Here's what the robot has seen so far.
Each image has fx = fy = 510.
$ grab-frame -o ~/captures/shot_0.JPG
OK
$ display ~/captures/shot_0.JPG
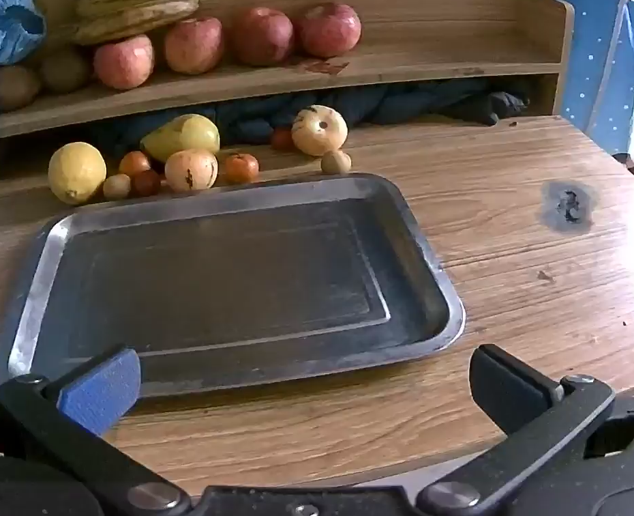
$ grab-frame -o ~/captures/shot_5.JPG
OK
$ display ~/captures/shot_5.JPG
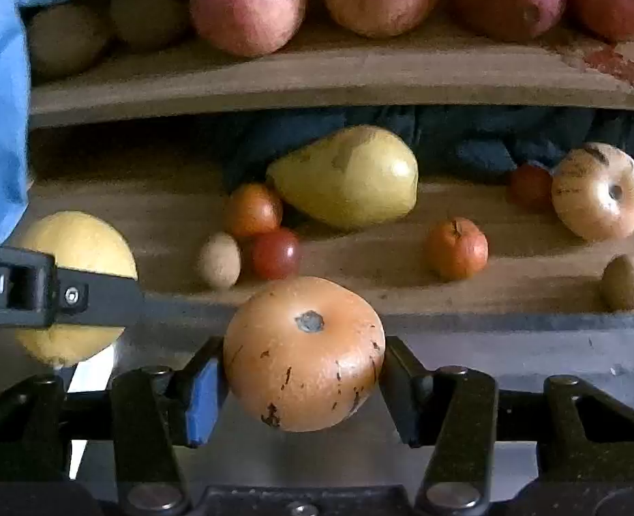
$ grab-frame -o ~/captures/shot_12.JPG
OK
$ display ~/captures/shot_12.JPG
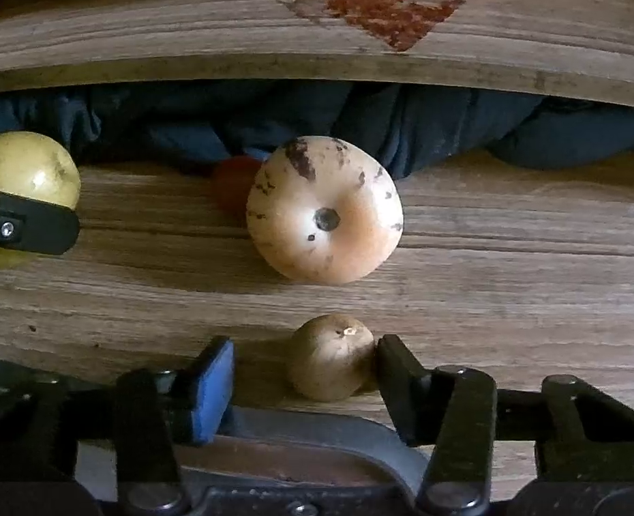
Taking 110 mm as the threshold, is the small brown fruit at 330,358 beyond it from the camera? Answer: Yep
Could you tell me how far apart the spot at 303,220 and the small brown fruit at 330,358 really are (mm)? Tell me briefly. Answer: Roughly 43 mm in a straight line.
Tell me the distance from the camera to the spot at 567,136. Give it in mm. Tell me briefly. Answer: 187 mm, roughly.
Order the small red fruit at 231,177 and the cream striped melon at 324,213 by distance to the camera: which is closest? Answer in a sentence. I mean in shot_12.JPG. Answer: The cream striped melon sits closer.
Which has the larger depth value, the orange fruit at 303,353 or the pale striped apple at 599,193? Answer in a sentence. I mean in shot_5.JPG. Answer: The farther one is the pale striped apple.
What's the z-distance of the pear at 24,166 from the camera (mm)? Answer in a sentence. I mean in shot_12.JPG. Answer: It's about 165 mm away.
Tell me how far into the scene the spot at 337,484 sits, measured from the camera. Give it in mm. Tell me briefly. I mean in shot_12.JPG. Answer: 147 mm, roughly.
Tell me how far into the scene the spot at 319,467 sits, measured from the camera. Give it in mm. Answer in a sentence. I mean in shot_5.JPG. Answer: It's roughly 191 mm from the lens.
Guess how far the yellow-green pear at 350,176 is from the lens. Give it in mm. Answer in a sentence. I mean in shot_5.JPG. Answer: It's 234 mm away.
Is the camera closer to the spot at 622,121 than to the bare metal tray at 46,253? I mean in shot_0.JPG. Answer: Nope
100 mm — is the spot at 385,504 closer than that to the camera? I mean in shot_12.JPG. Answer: Yep
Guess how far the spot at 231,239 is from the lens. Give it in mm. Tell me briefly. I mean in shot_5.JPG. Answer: Roughly 252 mm.
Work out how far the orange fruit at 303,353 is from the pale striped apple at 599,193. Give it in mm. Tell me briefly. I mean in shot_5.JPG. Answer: About 175 mm, straight-line.
